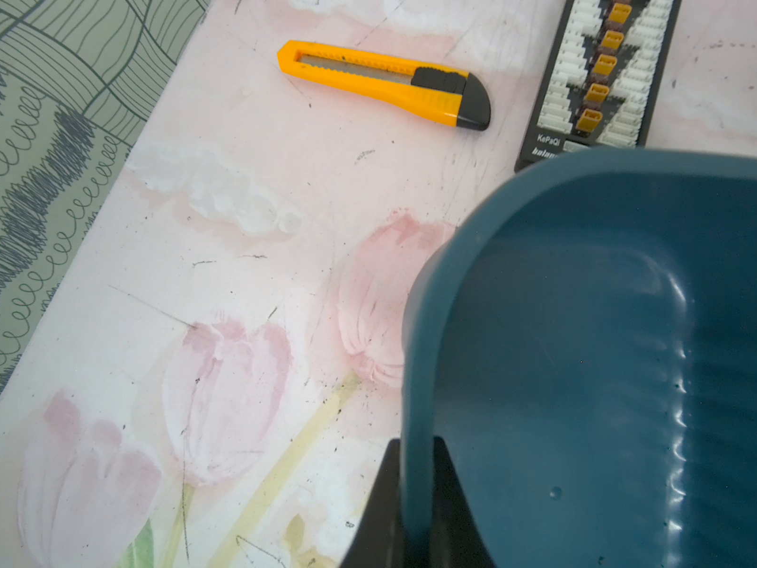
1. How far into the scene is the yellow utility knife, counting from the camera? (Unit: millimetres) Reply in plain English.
The range from the camera to the yellow utility knife is 208mm.
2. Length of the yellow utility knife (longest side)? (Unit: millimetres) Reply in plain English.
The real-world length of the yellow utility knife comes to approximately 159mm.
